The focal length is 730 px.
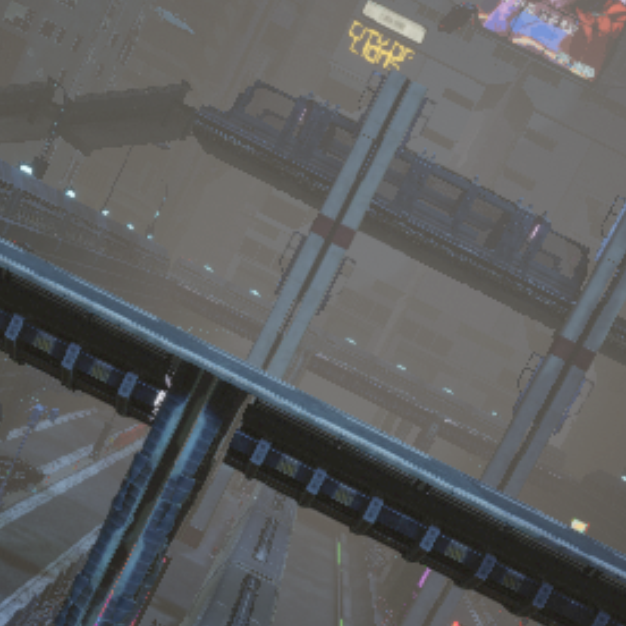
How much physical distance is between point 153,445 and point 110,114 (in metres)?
30.0

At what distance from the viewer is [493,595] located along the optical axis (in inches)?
598

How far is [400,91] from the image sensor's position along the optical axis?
38792mm

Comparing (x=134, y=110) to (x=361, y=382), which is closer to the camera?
(x=134, y=110)

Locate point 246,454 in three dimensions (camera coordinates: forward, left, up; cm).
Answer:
(1538, 145, -312)

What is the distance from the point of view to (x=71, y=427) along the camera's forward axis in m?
49.7

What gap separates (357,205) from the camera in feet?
127

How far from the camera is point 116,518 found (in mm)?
15176

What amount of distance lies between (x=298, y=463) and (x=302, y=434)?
2.37 ft

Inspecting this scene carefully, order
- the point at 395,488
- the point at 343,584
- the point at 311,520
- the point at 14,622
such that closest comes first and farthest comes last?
the point at 395,488 < the point at 14,622 < the point at 343,584 < the point at 311,520

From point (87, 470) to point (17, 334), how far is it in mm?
29744

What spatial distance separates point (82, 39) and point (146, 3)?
10.0m

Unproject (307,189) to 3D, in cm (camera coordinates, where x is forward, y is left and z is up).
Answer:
(4049, 34, 642)

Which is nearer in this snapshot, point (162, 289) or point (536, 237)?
point (536, 237)

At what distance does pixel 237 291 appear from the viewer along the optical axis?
8017 cm

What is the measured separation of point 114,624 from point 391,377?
216 ft

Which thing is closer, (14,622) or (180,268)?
(14,622)

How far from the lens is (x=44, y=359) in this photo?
52.0 feet

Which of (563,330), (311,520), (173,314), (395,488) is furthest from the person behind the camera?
(173,314)

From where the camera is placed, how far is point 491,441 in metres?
67.7

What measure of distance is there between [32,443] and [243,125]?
22.1m

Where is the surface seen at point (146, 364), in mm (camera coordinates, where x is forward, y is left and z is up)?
(15051, 3481, -1137)

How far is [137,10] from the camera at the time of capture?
6877cm
